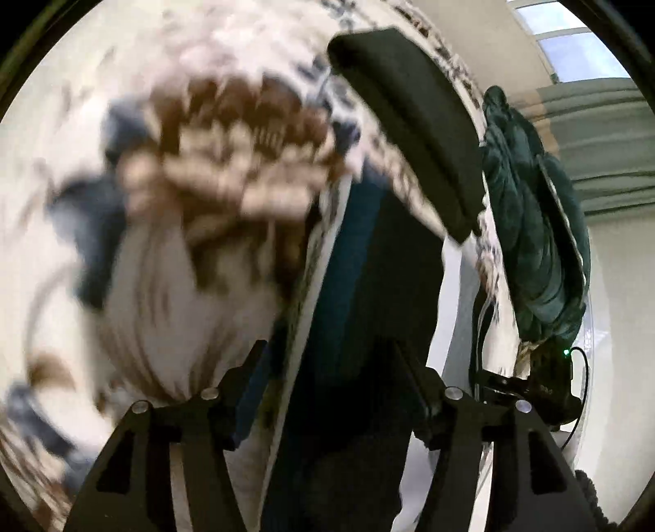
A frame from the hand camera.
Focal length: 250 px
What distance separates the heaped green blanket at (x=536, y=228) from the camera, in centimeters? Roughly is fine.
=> approx. 39 centimeters
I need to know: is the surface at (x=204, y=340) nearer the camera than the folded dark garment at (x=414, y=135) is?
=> yes
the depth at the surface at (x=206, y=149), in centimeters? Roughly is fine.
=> approx. 11 centimeters
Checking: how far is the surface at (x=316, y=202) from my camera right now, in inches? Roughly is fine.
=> approx. 6 inches
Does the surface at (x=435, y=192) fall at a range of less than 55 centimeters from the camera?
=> yes
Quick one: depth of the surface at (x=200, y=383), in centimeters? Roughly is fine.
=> approx. 10 centimeters
